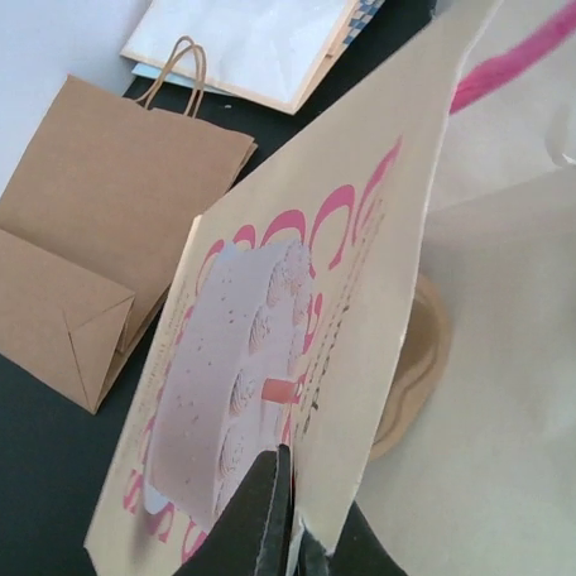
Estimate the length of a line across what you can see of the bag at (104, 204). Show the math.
Physical size ≈ 30.1 cm
Edge pixels: (9, 358), (162, 111)
Size in the image = √((162 − 9)² + (358 − 111)²) = 291 px
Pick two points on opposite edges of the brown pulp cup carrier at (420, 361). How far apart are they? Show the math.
Physical size ≈ 7.8 cm
Edge pixels: (399, 442), (439, 294)
Size in the image = √((439 − 399)² + (442 − 294)²) = 153 px
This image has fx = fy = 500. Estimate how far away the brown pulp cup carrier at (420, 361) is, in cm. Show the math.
Distance = focal length × physical size / size in the image = 500 × 7.8 / 153 = 25.5 cm
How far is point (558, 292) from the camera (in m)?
0.24
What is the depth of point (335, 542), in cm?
6.0
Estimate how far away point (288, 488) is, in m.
0.08
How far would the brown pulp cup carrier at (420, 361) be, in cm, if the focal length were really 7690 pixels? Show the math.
Distance = focal length × physical size / size in the image = 7690 × 7.8 / 153 = 392.0 cm
